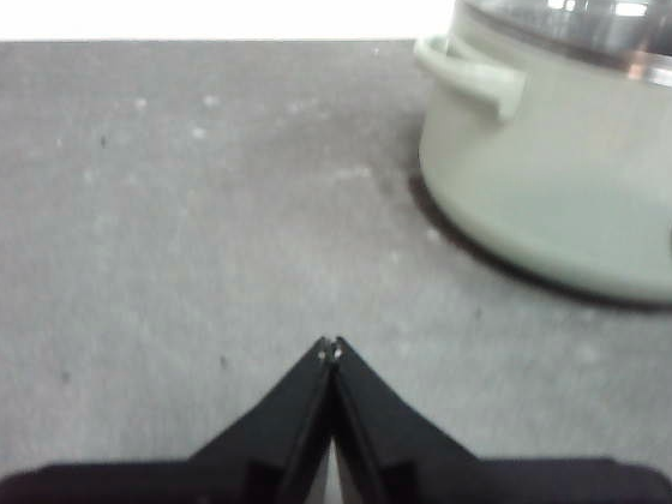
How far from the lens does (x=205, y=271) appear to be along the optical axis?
0.328m

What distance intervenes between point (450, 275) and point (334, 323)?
0.087m

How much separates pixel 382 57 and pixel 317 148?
0.895 feet

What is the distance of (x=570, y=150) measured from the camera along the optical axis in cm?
27.7

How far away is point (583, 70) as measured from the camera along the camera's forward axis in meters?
0.259

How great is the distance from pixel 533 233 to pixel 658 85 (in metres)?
0.096

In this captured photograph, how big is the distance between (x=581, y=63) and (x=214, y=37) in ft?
1.800

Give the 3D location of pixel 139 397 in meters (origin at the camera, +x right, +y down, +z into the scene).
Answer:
(-0.091, 0.068, 0.253)

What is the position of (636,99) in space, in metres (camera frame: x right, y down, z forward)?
(0.137, -0.070, 0.251)

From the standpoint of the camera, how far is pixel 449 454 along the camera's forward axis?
3.20 inches

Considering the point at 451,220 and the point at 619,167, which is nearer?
the point at 619,167

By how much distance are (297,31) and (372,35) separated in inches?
4.21

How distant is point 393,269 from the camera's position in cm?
34.5

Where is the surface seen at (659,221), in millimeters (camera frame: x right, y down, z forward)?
(162, -15, 276)

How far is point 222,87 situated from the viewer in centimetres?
56.6

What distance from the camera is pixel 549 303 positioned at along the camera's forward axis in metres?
0.330

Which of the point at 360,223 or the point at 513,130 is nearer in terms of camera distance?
the point at 513,130

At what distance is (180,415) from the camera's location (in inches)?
9.75

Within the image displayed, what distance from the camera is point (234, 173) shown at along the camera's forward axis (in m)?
0.424

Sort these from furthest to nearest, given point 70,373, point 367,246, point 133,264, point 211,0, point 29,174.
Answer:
point 211,0 → point 29,174 → point 367,246 → point 133,264 → point 70,373

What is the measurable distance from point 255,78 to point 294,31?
0.169 metres

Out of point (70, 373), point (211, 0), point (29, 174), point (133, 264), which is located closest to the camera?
point (70, 373)
